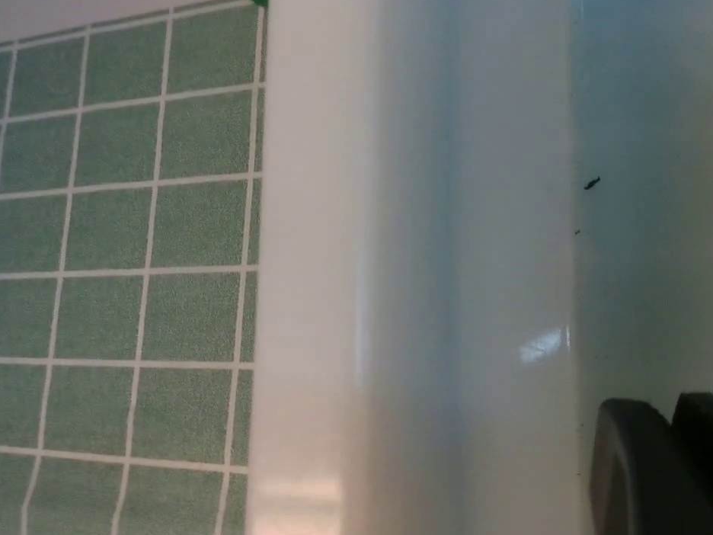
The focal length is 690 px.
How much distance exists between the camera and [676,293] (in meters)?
0.207

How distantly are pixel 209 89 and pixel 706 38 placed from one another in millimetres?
194

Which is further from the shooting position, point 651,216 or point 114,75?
point 114,75

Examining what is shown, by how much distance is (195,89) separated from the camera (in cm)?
30.4

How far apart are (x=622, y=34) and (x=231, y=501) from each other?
0.708 feet

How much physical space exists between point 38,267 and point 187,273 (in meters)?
0.085

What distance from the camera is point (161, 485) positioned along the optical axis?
0.897 ft

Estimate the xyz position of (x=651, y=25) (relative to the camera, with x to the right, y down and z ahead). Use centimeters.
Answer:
(9.8, -8.0, 22.5)

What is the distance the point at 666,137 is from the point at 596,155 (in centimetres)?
2.2

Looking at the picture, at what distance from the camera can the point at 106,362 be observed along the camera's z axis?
0.298m

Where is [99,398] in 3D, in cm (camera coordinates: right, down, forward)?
(-10.8, 5.5, 29.6)

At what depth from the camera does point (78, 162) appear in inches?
12.88

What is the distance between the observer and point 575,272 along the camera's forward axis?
0.721ft

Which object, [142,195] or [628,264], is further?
[142,195]

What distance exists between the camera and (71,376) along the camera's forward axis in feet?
1.001

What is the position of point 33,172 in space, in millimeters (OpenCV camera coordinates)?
(-153, -45, 338)

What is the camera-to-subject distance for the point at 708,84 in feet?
0.704

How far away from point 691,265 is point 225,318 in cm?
17.0

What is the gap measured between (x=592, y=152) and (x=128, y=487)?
21.9cm

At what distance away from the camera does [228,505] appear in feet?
0.850

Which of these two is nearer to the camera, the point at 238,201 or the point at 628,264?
the point at 628,264
